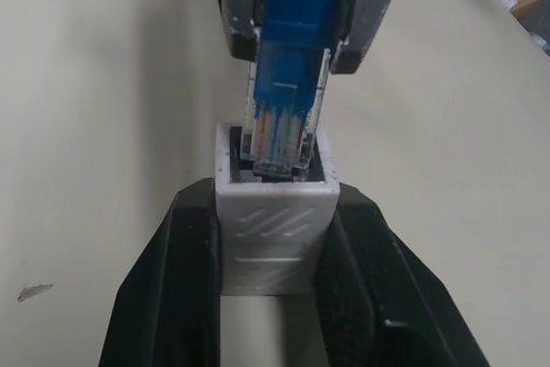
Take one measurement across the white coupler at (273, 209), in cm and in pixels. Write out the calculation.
Actual span: about 2.0 cm
Edge pixels: (216, 209), (335, 209)
Span in pixels = 335 - 216 = 119 px
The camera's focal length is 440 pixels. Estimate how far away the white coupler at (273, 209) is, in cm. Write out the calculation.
Depth = focal length * actual span / span in pixels = 440 * 2.0 / 119 = 7.4 cm
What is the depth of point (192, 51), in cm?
15.4
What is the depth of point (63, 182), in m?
0.114
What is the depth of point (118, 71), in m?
0.145
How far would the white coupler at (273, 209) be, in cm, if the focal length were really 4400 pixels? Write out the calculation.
Depth = focal length * actual span / span in pixels = 4400 * 2.0 / 119 = 73.9 cm
